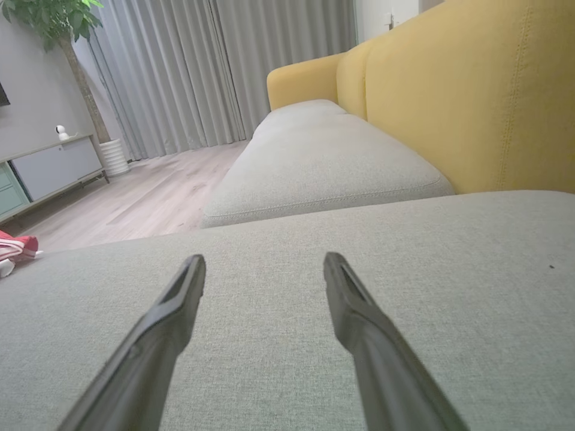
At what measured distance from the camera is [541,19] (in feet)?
1.529

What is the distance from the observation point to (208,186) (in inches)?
84.02

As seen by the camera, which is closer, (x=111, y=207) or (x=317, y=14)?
(x=111, y=207)

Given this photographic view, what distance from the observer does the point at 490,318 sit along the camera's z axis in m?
0.226

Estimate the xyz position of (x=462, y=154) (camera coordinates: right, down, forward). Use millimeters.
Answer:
(353, -123, 639)

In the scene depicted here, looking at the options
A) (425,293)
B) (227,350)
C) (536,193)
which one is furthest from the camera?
(536,193)

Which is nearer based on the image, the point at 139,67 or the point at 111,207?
the point at 111,207

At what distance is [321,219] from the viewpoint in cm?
43.6

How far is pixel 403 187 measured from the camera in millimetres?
613

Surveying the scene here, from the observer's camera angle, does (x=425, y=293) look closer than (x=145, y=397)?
No

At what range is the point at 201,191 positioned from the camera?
6.709ft

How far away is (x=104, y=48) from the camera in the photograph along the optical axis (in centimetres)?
347.3

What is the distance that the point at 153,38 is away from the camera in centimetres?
343.2

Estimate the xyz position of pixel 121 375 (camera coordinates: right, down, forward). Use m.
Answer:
(-0.035, 0.034, 0.057)

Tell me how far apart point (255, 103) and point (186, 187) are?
75.02 inches

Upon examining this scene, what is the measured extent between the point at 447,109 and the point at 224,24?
344.6 centimetres

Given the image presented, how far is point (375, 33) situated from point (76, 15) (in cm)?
264.8

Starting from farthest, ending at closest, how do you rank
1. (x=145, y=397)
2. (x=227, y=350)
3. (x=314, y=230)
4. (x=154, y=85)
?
(x=154, y=85), (x=314, y=230), (x=227, y=350), (x=145, y=397)

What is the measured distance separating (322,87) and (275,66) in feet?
3.568

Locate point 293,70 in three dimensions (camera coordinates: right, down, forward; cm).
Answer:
(4.3, -127.3, 271.7)

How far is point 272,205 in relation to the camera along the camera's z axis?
0.632 metres

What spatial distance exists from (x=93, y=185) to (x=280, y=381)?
3.506 m

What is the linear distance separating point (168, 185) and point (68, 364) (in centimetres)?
228.6
